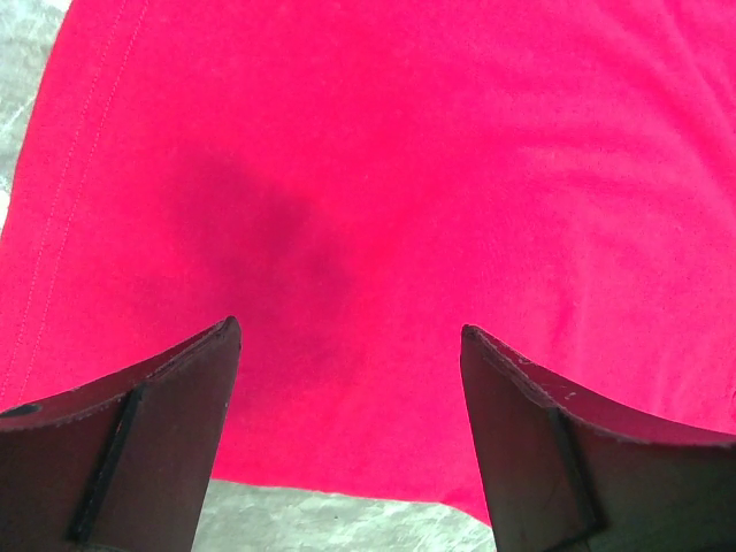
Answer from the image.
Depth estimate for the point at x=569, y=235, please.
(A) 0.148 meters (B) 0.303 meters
B
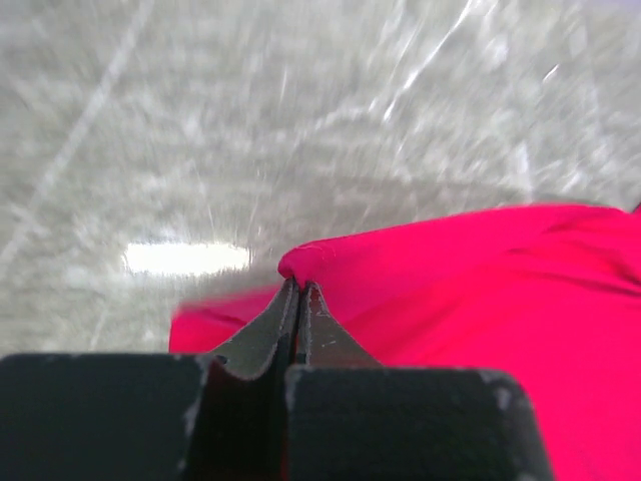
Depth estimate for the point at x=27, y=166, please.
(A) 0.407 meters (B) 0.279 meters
B
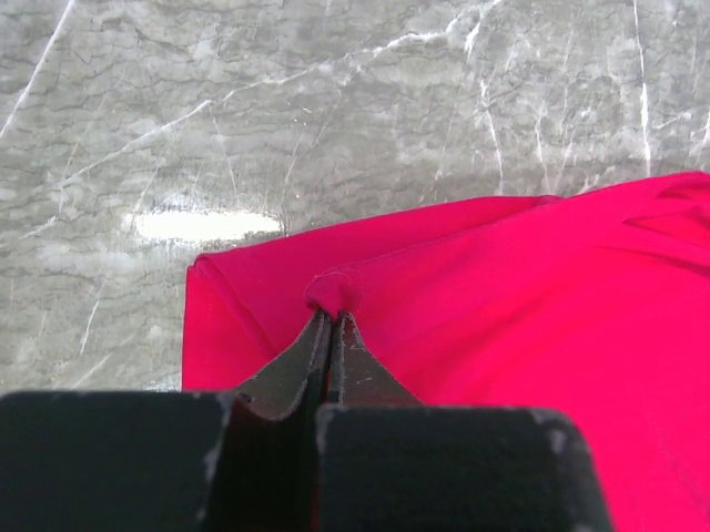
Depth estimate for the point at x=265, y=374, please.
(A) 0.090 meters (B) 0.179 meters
A
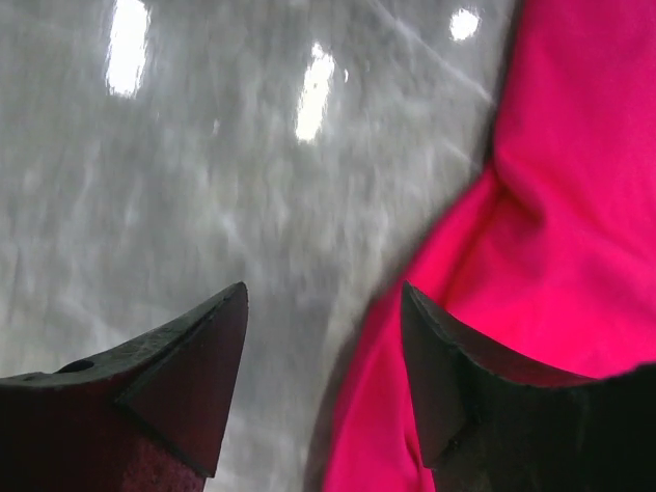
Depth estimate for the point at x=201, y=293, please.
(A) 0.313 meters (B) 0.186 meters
B
